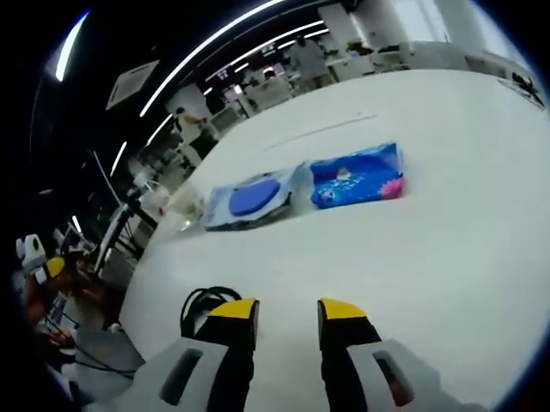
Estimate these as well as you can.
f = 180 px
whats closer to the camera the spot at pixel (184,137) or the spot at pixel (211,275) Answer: the spot at pixel (211,275)
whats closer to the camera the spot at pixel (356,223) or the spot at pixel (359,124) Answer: the spot at pixel (356,223)
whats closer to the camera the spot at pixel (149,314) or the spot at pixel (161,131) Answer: the spot at pixel (149,314)
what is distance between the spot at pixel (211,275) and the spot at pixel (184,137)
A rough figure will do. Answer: 327 centimetres
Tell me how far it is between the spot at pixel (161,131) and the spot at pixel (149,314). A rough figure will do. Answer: 552 centimetres
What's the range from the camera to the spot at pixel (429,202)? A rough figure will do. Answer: 16 centimetres
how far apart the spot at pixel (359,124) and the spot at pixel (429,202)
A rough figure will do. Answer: 26 centimetres
